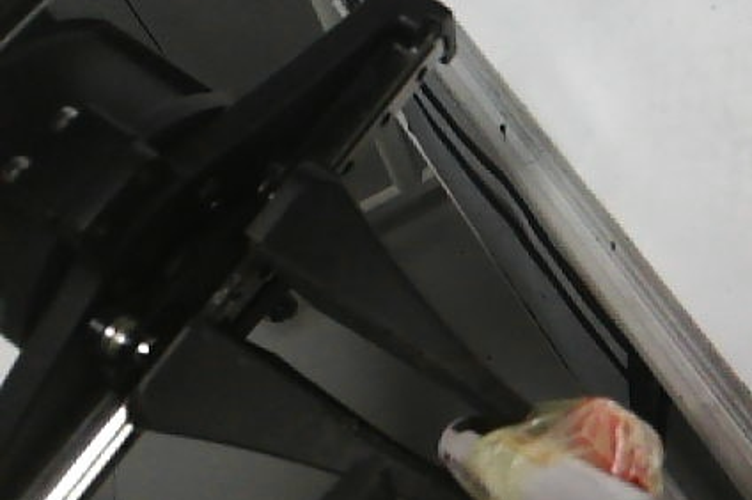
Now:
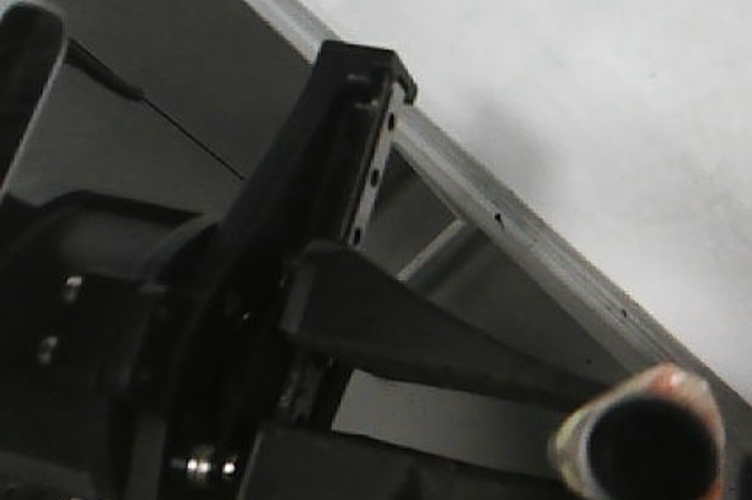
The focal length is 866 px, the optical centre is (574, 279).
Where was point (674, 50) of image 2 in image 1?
out of view
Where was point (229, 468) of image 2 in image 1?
moved
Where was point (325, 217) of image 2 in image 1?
moved
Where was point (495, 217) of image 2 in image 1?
[498, 127]
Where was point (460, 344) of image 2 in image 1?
moved
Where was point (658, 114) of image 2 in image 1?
[707, 47]
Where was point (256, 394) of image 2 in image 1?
moved
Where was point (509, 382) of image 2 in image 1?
moved
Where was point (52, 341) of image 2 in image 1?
moved
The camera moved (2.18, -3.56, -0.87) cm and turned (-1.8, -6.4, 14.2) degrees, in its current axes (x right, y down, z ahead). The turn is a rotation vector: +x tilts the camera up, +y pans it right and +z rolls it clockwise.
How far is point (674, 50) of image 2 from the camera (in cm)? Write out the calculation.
In image 1: out of view, so can't triangulate
Depth by eye: about 23.2 cm
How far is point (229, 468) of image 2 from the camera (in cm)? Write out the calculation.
In image 1: it moved, so can't triangulate
Depth by eye: about 16.5 cm
